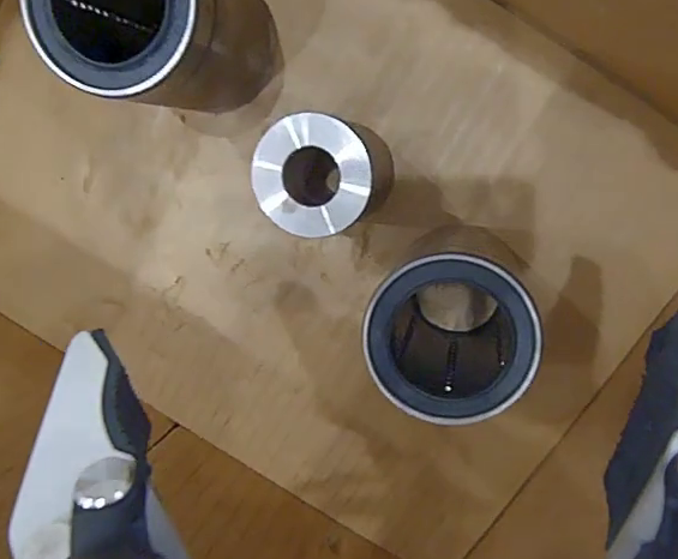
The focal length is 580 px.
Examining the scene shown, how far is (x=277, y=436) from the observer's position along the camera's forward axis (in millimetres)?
255

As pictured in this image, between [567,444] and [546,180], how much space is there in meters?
0.106

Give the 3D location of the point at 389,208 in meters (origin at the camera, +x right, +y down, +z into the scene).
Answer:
(0.018, -0.028, 0.224)

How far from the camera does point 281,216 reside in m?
0.183

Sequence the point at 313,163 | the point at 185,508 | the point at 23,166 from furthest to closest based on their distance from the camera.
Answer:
the point at 23,166 > the point at 185,508 > the point at 313,163

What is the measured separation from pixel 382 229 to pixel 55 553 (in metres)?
0.166

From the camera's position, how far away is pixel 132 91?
0.535 feet

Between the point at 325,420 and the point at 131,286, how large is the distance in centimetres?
10.0

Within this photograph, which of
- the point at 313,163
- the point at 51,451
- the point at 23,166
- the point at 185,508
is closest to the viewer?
the point at 51,451

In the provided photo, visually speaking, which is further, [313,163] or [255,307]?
[255,307]

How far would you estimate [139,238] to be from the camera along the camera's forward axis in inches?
9.85

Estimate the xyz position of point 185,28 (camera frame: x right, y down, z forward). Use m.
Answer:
(-0.041, -0.066, 0.157)

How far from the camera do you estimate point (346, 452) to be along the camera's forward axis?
250 millimetres

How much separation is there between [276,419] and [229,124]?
12.4 cm

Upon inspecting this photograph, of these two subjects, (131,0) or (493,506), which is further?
(493,506)

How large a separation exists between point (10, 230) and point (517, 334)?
222 mm

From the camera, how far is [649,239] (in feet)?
0.666

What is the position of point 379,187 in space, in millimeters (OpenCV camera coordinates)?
(12, -31, 194)

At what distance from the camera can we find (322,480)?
0.835 ft

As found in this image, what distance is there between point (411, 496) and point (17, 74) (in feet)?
0.785

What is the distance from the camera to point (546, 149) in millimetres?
206

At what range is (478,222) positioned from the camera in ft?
0.715

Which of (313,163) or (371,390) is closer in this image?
(313,163)
